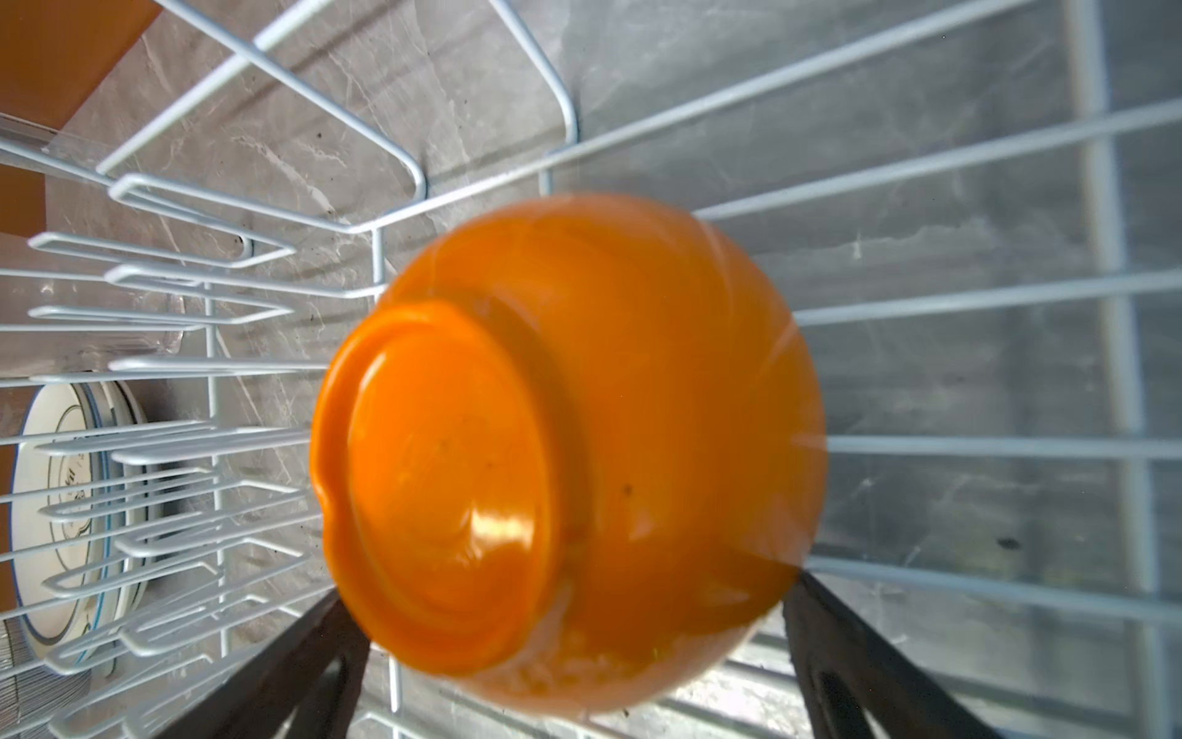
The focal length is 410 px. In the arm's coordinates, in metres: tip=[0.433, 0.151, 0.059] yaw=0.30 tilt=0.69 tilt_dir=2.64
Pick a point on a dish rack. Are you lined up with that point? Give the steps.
Dish rack: pixel (199, 552)
Where the gripper would land if lowered vertically: (643, 524)
Gap right in the image ≈ -0.318 m
Gap up in the image ≈ -0.073 m
Image right, in the arm's axes = (cos(yaw), sin(yaw)) = (cos(0.30), sin(0.30)) = (0.955, 0.296)
Image up, in the arm's axes = (-sin(yaw), cos(yaw)) = (-0.296, 0.955)
Move = gap right × image right + gap up × image up = -0.318 × (0.955, 0.296) + (-0.073) × (-0.296, 0.955) = (-0.282, -0.164) m
Target = tip + move = (0.433, 0.151) + (-0.282, -0.164) = (0.151, -0.013) m
Distance to move = √((-0.282)² + (-0.164)²) = 0.326 m
Lined up (within 0.02 m)? 0.326 ≥ 0.02, so no
